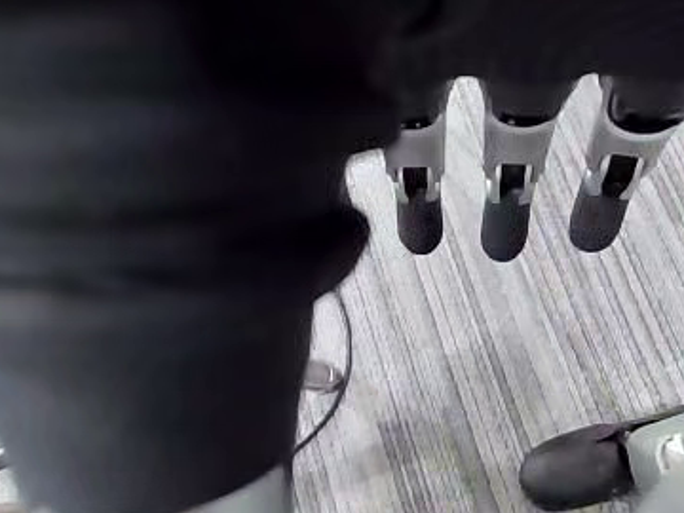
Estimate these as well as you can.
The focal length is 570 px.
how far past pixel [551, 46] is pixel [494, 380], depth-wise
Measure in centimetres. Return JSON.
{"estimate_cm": 49.5}
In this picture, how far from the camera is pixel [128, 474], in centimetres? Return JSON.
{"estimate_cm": 6.6}
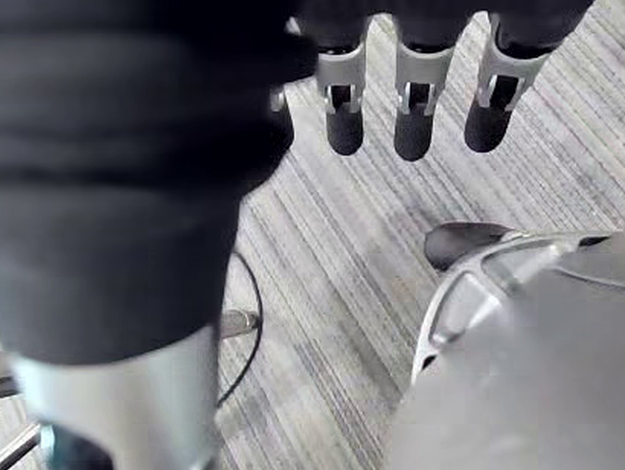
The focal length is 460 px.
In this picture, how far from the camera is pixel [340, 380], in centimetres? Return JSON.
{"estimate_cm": 61.9}
